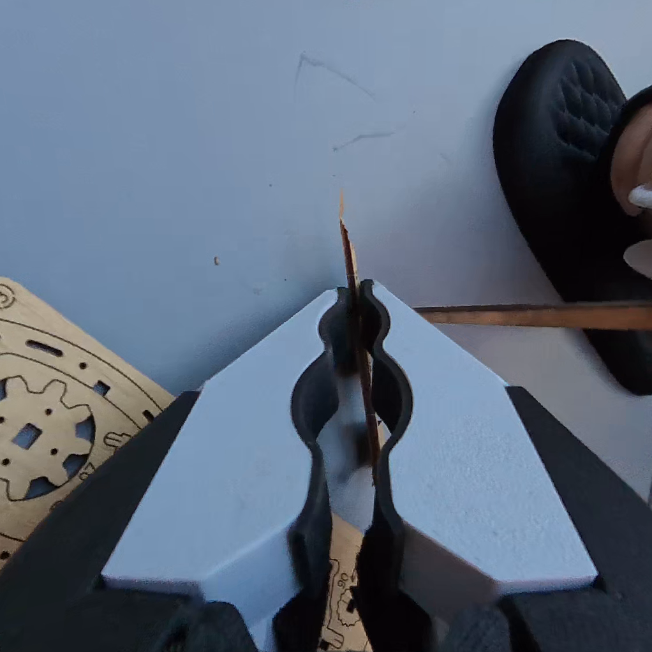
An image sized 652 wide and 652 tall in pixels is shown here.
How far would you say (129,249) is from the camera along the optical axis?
0.121 m

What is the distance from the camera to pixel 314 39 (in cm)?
16.5

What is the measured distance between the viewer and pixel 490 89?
22.4cm

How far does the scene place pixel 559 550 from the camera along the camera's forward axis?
0.065 m

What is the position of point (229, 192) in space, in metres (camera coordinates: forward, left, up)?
(0.139, 0.025, 0.035)

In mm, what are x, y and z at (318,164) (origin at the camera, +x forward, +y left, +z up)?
(159, 2, 49)

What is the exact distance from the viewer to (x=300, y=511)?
0.072 meters

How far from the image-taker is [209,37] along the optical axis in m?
0.143

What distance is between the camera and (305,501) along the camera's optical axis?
7.4 centimetres

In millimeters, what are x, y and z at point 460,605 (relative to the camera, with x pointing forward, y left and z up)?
(65, -18, -37)

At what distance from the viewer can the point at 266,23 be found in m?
0.155

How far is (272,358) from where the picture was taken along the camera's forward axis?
0.344ft
